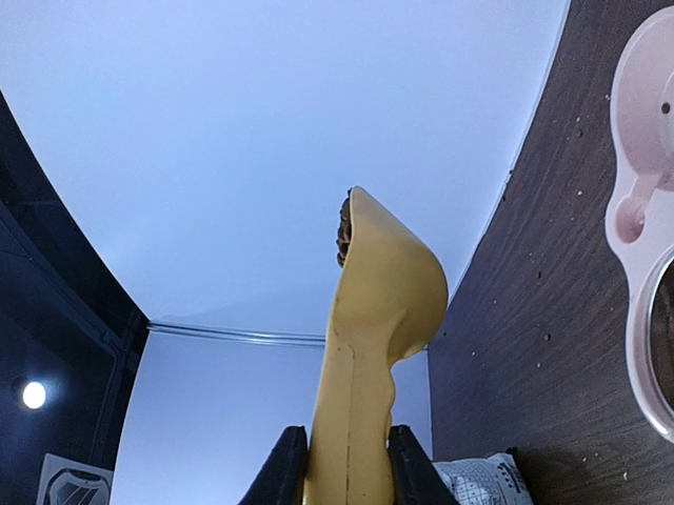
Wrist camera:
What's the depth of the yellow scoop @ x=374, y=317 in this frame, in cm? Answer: About 11.7 centimetres from the camera.
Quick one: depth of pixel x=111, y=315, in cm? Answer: Roughly 273.5 centimetres.
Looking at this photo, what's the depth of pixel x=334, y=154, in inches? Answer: Estimated at 22.3 inches.
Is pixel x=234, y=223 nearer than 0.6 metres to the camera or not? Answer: no
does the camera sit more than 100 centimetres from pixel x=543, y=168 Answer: no
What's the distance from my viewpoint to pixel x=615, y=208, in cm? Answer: Estimated at 22.1 centimetres.
